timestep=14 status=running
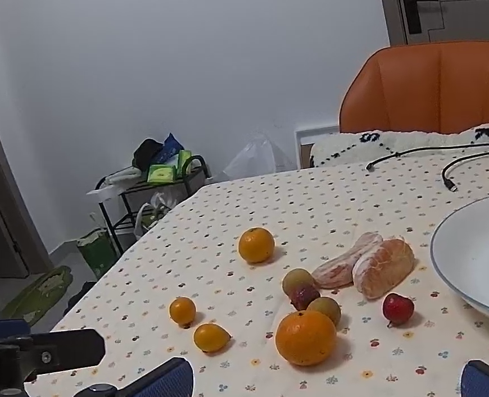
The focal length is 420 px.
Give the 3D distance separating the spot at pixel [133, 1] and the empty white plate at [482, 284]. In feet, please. 7.1
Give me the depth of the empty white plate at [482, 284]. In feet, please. 1.0
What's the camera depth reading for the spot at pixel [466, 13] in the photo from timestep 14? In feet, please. 4.8
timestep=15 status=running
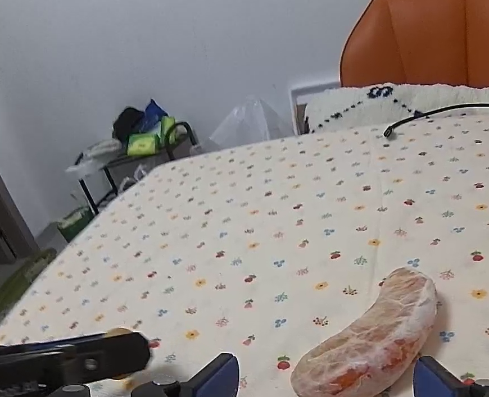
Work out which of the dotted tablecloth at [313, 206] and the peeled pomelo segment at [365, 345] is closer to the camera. peeled pomelo segment
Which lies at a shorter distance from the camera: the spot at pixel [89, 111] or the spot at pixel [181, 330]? spot at pixel [181, 330]
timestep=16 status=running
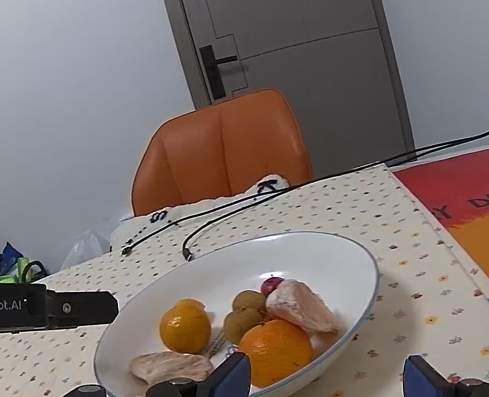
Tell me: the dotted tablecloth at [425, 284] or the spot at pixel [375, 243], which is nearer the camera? dotted tablecloth at [425, 284]
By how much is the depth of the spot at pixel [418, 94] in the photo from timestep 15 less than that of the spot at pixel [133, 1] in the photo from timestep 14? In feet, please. 4.2
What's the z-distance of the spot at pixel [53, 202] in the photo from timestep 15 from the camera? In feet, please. 8.5
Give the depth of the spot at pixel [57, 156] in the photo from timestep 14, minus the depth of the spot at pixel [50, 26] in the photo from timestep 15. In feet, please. 2.1
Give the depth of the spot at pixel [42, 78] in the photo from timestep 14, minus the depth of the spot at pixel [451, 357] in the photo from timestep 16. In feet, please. 7.1
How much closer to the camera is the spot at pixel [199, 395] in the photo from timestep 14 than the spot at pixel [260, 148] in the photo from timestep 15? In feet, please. 0.7
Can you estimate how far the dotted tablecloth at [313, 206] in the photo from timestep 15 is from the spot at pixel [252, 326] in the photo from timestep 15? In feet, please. 0.4
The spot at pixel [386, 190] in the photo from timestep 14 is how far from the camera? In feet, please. 1.8
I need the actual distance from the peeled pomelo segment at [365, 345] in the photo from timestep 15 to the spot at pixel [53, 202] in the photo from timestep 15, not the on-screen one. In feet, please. 9.0
